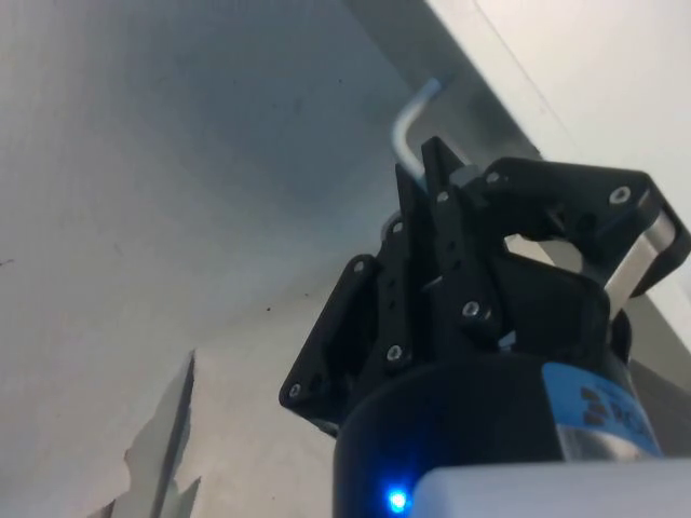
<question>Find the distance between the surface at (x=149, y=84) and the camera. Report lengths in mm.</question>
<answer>About 468 millimeters</answer>
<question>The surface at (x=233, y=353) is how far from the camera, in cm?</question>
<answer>About 54.3 centimeters</answer>
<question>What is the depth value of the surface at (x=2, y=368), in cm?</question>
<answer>About 50.0 centimeters</answer>
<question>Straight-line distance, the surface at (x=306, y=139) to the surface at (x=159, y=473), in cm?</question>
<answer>About 30.4 centimeters</answer>
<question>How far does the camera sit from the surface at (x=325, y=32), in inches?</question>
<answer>About 19.3 inches</answer>
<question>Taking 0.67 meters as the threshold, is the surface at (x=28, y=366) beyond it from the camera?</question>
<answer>No</answer>
